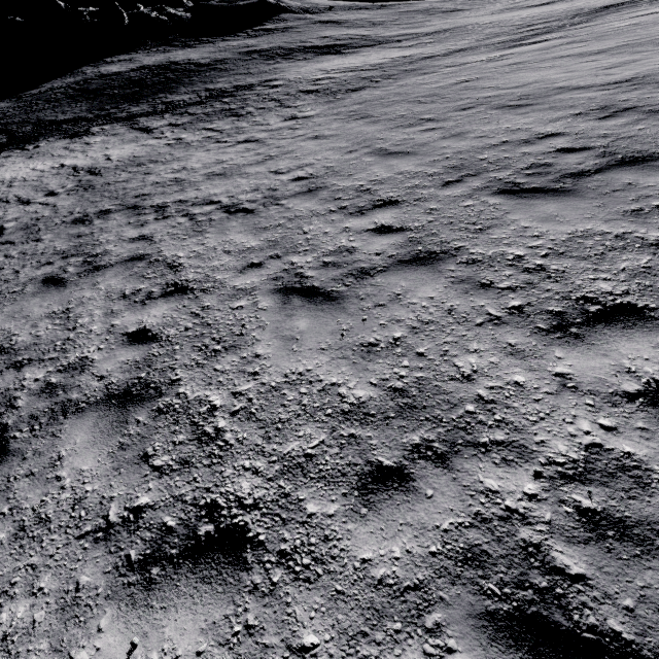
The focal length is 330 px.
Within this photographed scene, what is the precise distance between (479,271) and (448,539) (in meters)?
3.11

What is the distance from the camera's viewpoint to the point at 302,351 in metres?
3.78

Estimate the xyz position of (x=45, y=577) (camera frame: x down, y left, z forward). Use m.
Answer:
(1.91, 2.19, 2.55)

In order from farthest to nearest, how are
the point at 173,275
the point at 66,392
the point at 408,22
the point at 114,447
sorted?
the point at 408,22, the point at 173,275, the point at 66,392, the point at 114,447

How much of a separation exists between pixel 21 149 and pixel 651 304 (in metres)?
33.0

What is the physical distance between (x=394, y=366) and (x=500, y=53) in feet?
73.7

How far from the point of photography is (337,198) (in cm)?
698

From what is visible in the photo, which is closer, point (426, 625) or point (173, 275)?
point (426, 625)

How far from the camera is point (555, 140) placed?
6.77m

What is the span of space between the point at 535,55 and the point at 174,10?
67.9 m

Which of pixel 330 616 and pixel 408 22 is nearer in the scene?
pixel 330 616

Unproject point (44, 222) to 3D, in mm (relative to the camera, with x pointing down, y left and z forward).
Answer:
(-3454, 9228, 10680)

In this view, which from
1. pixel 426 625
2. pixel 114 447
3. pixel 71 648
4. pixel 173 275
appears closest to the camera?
pixel 426 625

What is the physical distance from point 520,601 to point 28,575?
355cm

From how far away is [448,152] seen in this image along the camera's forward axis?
24.9ft

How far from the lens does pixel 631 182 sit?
4.95m

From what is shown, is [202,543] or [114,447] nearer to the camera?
[202,543]

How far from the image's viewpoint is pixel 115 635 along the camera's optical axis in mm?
2176

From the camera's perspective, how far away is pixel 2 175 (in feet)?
56.0

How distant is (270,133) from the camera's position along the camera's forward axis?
13922 millimetres

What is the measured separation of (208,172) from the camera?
11.1 m

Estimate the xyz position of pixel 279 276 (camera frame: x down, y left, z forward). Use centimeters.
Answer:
(-82, 78, 512)

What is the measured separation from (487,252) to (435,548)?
3638 mm
